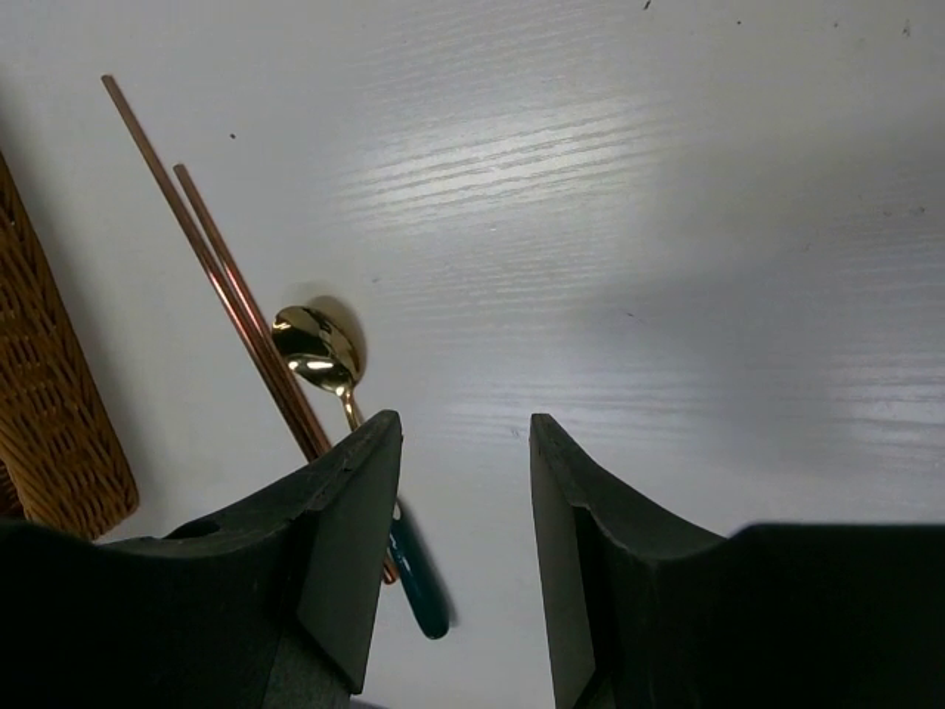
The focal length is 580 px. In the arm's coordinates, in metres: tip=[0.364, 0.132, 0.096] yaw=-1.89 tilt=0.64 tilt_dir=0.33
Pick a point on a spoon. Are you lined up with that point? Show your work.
Spoon: pixel (313, 346)
Where the gripper would land if lowered straight down: (559, 330)
Gap right in the image ≈ -0.102 m
Gap up in the image ≈ -0.016 m
Image right, in the arm's axes = (cos(yaw), sin(yaw)) = (cos(-1.89), sin(-1.89)) = (-0.314, -0.949)
Image up, in the arm's axes = (-sin(yaw), cos(yaw)) = (0.949, -0.314)
Move = gap right * image right + gap up * image up = -0.102 * (-0.314, -0.949) + (-0.016) * (0.949, -0.314) = (0.017, 0.102) m
Target = tip + move = (0.364, 0.132) + (0.017, 0.102) = (0.381, 0.234) m
Length of the move = sqrt(0.017^2 + 0.102^2) = 0.103 m
Lined up (within 0.02 m)? 0.103 >= 0.02, so no
